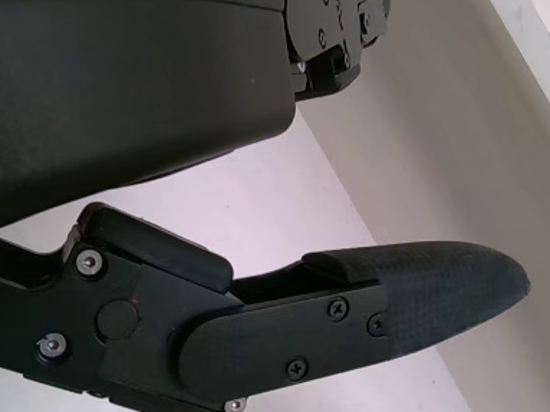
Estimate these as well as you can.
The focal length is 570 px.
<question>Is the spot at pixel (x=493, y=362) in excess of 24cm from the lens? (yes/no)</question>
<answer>yes</answer>
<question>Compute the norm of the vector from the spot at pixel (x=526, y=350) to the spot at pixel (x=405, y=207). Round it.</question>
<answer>16cm</answer>
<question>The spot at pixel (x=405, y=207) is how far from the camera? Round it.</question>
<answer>54cm</answer>
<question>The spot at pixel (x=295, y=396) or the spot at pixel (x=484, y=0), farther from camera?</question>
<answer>the spot at pixel (x=484, y=0)</answer>
